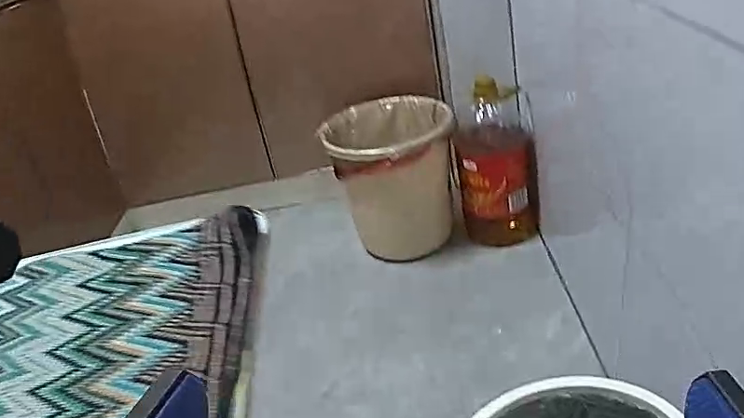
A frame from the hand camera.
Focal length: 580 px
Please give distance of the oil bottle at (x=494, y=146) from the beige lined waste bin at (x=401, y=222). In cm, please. Roughly 24.2 centimeters in a straight line.
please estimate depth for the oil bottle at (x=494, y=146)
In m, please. Roughly 1.134 meters.
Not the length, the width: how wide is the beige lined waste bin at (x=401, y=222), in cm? Looks like 22.1 centimeters.
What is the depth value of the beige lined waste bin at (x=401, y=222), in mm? That's 1163 millimeters.
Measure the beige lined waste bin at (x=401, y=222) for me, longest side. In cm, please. Roughly 35.7 centimeters at its longest.
